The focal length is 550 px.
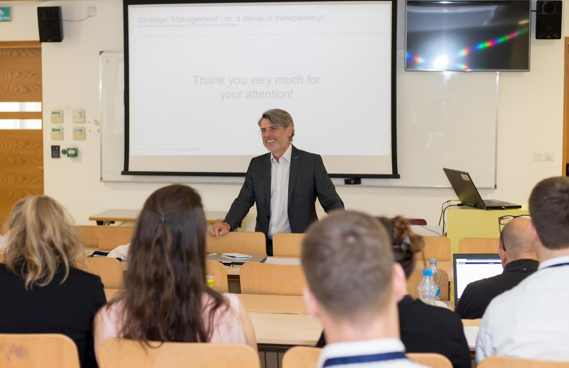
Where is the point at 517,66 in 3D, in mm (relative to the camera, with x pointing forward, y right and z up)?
(5538, 2354, 1189)

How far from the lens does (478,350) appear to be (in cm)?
174

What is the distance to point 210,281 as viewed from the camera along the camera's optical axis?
2.55 m

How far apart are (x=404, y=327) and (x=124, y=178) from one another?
5.11 metres

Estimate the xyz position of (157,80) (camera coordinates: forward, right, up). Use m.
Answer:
(6.01, -1.39, 1.13)

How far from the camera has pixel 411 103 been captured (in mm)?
5708

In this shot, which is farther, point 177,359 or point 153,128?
point 153,128

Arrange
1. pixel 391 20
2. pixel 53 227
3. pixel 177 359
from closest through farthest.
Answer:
pixel 177 359 → pixel 53 227 → pixel 391 20

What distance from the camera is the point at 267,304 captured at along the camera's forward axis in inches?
104

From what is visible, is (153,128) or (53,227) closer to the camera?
(53,227)

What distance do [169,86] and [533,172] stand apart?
3.98 meters

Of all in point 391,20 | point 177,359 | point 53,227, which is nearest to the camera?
point 177,359

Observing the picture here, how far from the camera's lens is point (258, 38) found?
585 cm

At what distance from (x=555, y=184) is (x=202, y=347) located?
1206mm

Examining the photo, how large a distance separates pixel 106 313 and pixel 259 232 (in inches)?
79.9

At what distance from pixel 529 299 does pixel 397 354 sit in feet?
2.77

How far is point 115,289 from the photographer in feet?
9.45

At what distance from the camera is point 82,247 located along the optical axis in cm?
206

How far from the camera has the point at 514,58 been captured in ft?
18.2

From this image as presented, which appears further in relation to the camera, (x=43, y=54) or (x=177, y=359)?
(x=43, y=54)

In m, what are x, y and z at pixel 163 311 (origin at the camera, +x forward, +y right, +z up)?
(1.66, -0.36, -0.38)

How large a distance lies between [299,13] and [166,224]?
455 centimetres

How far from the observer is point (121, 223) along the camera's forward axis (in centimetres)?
621
